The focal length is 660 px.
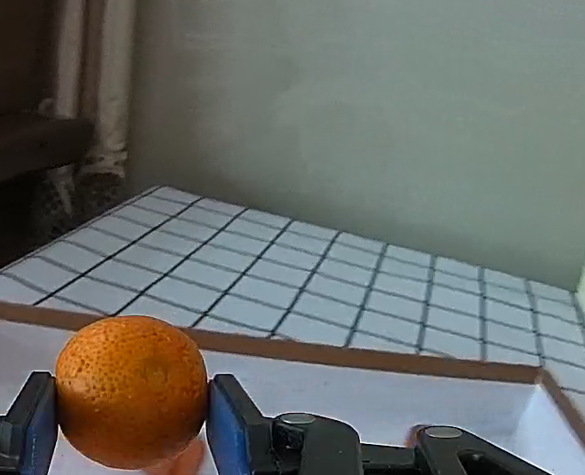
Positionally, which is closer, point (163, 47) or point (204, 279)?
point (204, 279)

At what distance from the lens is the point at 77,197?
0.69 m

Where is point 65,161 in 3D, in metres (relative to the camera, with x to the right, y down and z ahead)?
(-0.213, -0.073, 0.599)

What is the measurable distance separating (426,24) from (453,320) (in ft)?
0.94

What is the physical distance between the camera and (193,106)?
687 mm

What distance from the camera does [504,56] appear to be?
0.60m

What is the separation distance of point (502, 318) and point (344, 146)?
0.24m

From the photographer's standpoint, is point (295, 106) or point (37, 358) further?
point (295, 106)

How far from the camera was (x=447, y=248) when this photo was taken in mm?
660

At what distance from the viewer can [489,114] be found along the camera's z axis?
0.62m

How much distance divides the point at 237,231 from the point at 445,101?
23.8 centimetres

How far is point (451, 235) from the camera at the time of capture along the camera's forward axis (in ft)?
2.15

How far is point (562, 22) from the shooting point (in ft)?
1.90

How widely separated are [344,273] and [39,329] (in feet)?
0.97

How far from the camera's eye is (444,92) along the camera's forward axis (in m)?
0.62

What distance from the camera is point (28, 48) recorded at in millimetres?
585

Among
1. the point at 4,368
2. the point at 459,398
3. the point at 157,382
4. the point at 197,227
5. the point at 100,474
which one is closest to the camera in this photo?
the point at 157,382

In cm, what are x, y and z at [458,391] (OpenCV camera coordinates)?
(8.9, 7.8, 33.4)

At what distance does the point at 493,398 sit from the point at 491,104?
359mm

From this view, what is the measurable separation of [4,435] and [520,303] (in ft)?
1.72

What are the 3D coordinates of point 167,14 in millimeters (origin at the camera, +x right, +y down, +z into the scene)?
(-125, -236, 665)

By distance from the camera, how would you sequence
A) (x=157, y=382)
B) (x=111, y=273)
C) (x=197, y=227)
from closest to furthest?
(x=157, y=382) → (x=111, y=273) → (x=197, y=227)

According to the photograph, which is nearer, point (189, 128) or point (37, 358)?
point (37, 358)
